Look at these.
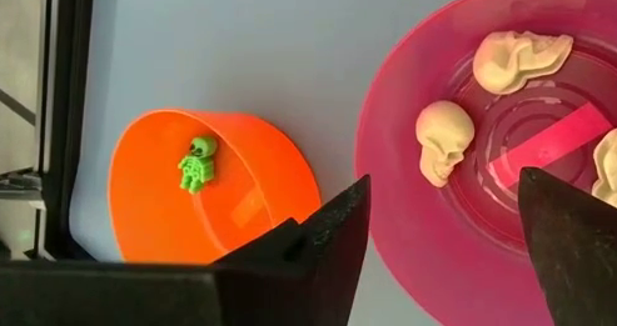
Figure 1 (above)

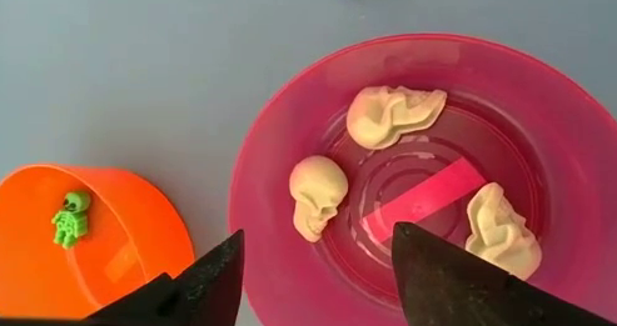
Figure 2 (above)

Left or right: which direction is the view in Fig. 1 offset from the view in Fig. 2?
Left.

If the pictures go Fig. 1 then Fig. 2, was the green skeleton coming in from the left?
No.

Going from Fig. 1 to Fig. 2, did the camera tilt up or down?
Up.

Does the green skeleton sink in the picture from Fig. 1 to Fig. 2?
Yes.

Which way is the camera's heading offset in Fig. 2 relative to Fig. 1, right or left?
Right.

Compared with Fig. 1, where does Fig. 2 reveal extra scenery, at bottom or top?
Top.

